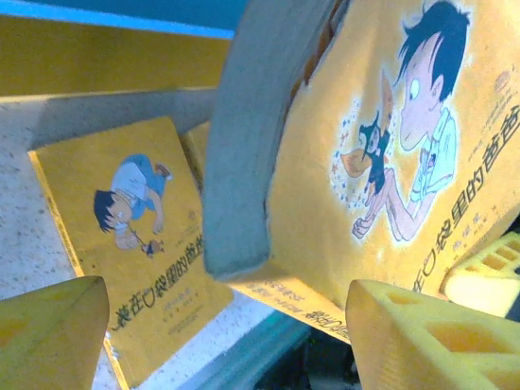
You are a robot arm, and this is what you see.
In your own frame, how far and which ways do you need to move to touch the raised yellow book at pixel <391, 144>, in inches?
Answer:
right by 2.1 inches, up by 1.0 inches, forward by 1.6 inches
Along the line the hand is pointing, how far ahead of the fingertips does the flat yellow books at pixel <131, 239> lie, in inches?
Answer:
about 7.5 inches
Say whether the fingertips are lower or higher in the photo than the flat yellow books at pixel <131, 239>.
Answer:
lower
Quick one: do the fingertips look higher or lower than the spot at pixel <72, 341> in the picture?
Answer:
higher
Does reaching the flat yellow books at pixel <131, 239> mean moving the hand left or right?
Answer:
left
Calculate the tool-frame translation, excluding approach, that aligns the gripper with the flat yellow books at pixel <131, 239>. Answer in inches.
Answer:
left by 3.3 inches, down by 5.4 inches
